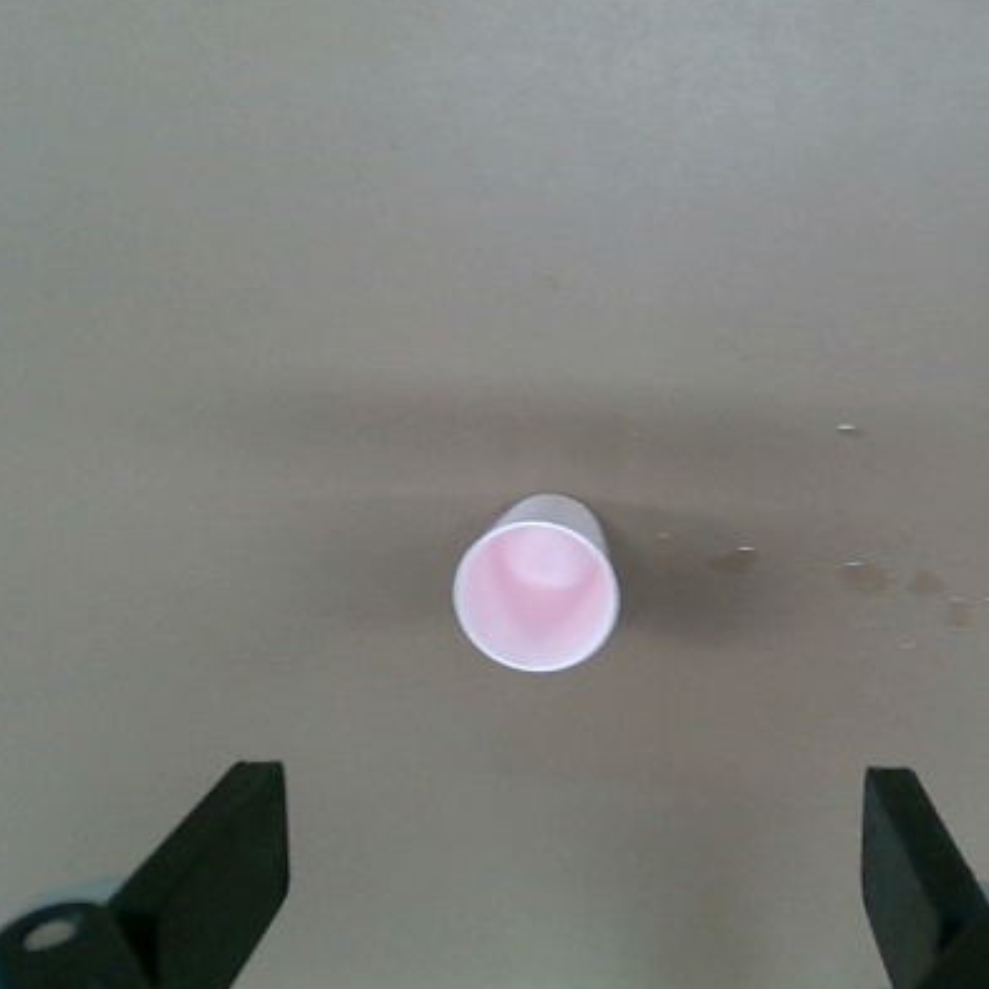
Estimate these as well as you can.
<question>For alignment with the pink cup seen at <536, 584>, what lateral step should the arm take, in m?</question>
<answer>Left 0.049 m</answer>
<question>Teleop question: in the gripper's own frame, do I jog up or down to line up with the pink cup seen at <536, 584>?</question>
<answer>Down</answer>
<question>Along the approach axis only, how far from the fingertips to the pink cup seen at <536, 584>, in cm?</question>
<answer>37.6 cm</answer>
